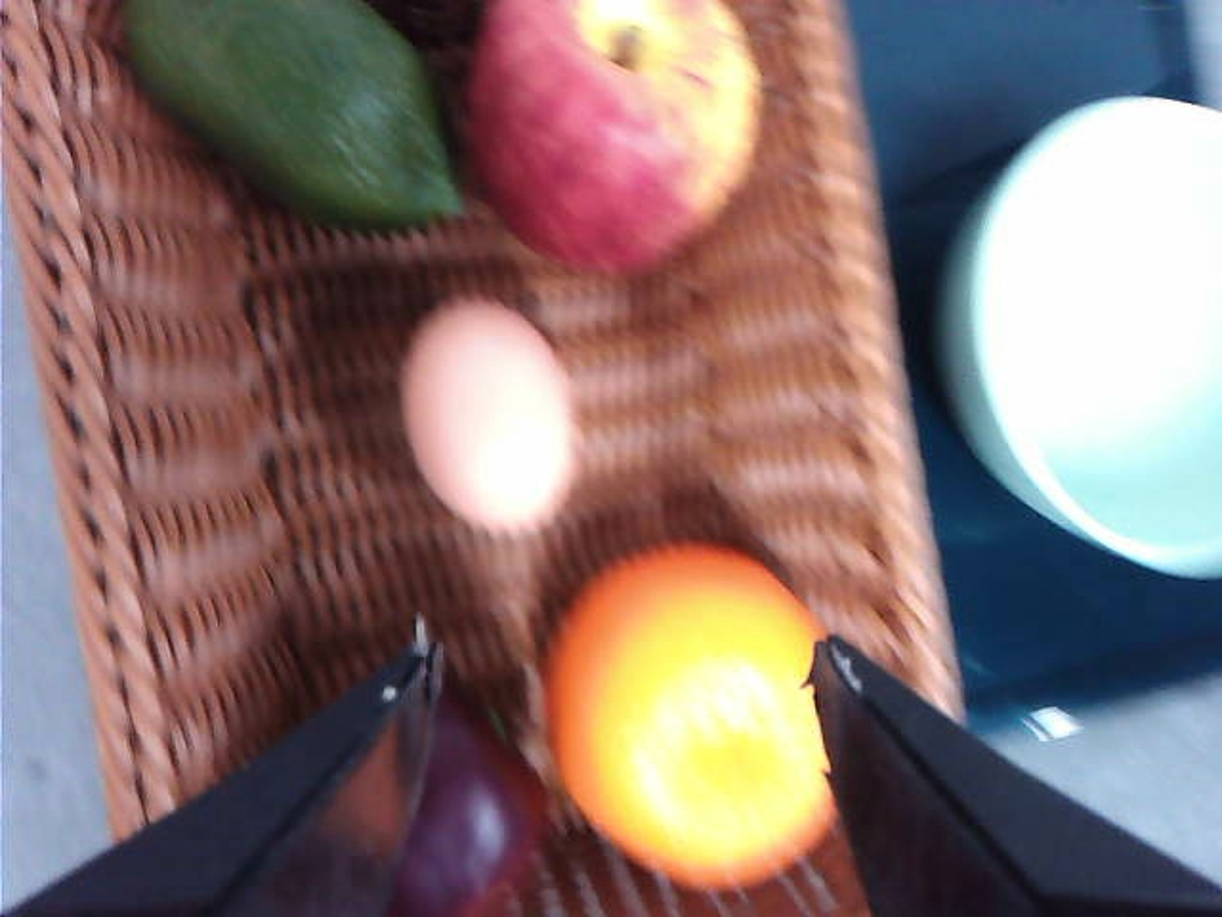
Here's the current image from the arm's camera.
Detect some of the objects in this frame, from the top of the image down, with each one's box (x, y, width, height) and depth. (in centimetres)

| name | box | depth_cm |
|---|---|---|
| brown wicker basket | [0, 0, 959, 915] | 22.6 |
| red apple | [470, 0, 290, 271] | 19.3 |
| green cucumber | [124, 0, 338, 229] | 19.6 |
| dark blue tray | [848, 0, 374, 720] | 30.6 |
| white bowl | [939, 97, 283, 482] | 30.8 |
| brown egg | [401, 298, 172, 233] | 21.3 |
| orange fruit | [546, 544, 286, 344] | 20.4 |
| purple eggplant | [388, 690, 160, 227] | 19.4 |

